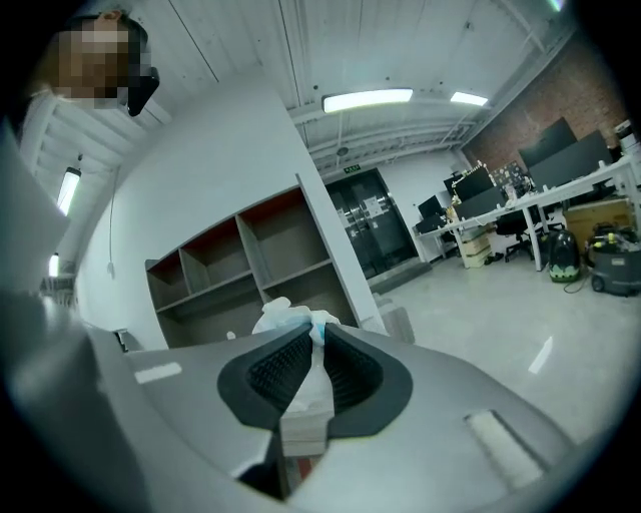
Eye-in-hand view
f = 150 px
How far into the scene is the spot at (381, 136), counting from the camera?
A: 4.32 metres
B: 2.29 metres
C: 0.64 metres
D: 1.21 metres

B

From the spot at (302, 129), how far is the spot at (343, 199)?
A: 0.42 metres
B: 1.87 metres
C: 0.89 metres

B

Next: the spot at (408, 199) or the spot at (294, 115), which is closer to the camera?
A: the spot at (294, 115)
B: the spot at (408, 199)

A

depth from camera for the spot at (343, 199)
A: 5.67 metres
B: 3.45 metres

B

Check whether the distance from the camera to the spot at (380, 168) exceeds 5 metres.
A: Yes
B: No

B

